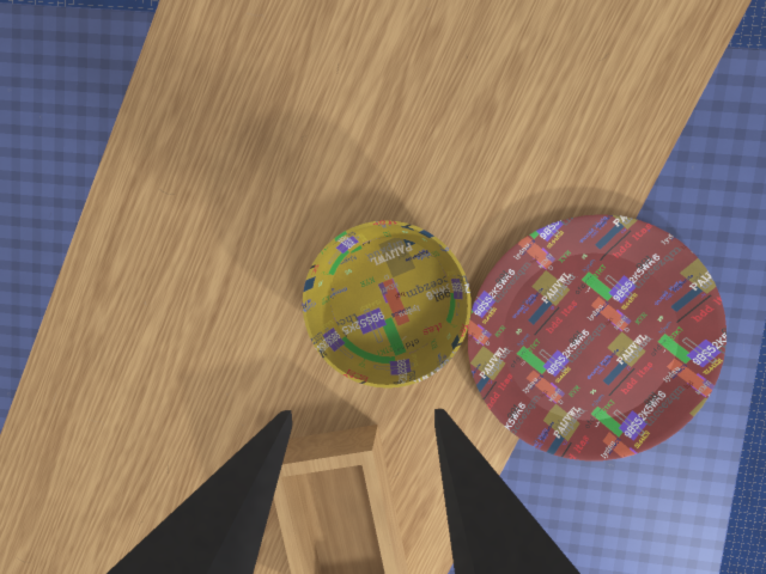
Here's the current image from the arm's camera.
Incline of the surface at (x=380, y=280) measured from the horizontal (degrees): 0
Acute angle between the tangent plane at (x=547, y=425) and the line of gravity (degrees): 69
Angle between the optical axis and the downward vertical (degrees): 7
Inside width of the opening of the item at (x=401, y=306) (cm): 9.8
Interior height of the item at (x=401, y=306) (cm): 4.0
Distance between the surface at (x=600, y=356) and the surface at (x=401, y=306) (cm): 13.8
